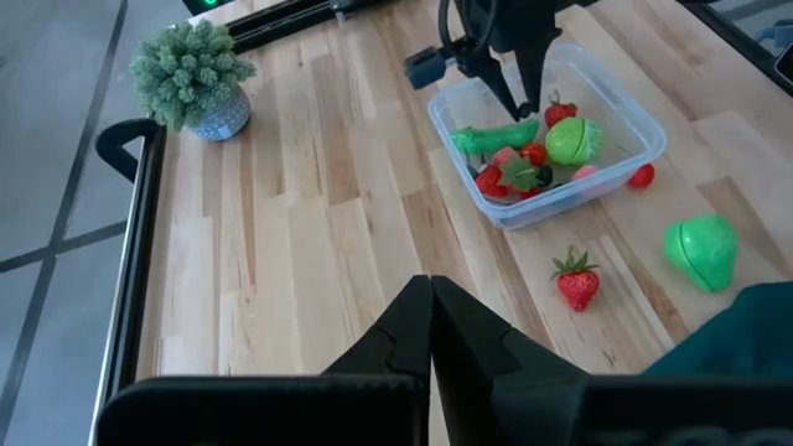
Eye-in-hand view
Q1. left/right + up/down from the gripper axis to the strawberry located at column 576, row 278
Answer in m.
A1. Go 0.137 m right and 0.098 m down.

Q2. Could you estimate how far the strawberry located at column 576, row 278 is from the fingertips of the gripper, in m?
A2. Around 0.264 m to the strawberry located at column 576, row 278.

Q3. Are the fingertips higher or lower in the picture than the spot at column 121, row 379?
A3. In the picture, the fingertips appear higher than the spot at column 121, row 379.

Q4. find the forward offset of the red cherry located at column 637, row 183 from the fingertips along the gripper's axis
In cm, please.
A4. Still 27.4 cm.

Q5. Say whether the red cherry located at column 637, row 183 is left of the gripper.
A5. No

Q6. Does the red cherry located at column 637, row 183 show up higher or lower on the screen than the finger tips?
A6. In the image, the red cherry located at column 637, row 183 appears higher than the finger tips.

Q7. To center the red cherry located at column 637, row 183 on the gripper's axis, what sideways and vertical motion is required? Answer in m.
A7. Move the gripper 0.214 m right and 0.035 m down.

